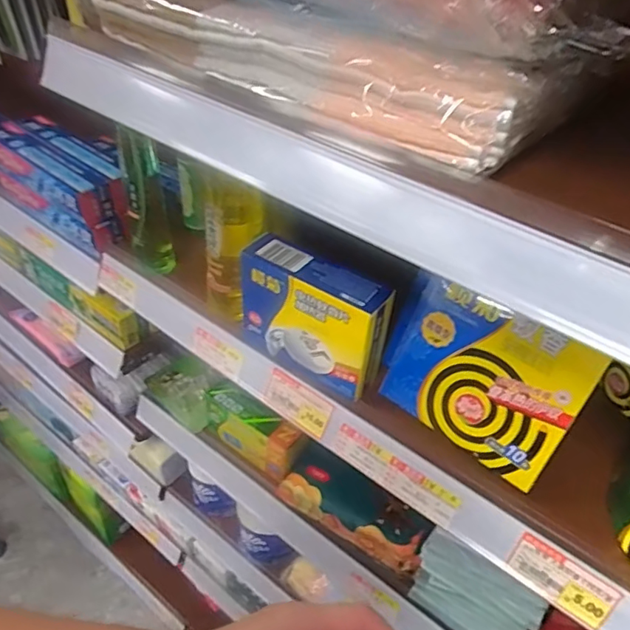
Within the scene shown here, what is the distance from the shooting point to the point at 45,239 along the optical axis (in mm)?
693

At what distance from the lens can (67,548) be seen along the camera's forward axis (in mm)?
1869

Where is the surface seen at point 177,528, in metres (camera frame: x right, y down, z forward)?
(-0.295, 0.458, 1.156)

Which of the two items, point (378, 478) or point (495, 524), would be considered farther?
point (378, 478)

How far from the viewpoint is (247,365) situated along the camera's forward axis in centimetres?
52.1

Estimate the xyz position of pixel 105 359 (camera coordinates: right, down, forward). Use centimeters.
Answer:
(-29.8, 6.3, 76.8)

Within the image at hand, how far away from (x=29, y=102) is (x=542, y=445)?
2.808 feet

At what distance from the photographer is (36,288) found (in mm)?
856

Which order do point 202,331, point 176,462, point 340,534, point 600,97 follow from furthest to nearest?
point 176,462, point 340,534, point 202,331, point 600,97

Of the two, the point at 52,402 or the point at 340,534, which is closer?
the point at 340,534

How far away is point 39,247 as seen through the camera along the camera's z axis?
0.702 meters

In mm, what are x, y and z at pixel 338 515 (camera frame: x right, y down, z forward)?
(28, 236, 633)

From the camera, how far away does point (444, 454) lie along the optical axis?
0.441 meters

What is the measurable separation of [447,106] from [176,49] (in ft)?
0.749

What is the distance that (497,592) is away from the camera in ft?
1.818

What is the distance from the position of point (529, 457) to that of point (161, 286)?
15.47 inches

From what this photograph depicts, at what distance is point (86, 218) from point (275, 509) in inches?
16.90

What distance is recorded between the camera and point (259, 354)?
0.511m

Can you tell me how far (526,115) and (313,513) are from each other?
499mm

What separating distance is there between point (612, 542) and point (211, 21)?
1.533 ft

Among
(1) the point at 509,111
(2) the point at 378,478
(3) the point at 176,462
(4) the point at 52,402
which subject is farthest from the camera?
(4) the point at 52,402

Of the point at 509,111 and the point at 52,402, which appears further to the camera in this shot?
the point at 52,402

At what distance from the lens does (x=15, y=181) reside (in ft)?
2.272
